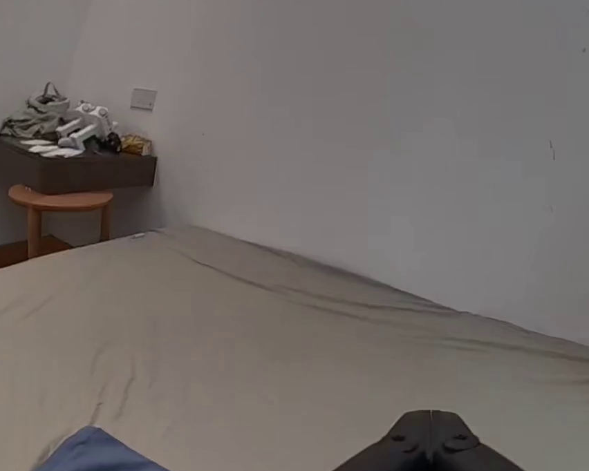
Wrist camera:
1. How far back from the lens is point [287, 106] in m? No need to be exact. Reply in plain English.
Roughly 1.5 meters.
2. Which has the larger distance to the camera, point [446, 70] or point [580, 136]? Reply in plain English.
My answer is point [446, 70].
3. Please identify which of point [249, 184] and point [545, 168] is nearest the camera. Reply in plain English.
Point [545, 168] sits closer.
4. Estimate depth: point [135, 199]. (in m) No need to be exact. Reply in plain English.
Somewhere near 1.9 meters.
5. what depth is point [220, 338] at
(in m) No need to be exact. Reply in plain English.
Estimated at 0.9 meters.
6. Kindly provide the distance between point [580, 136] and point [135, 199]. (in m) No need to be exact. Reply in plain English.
roughly 2.0 meters
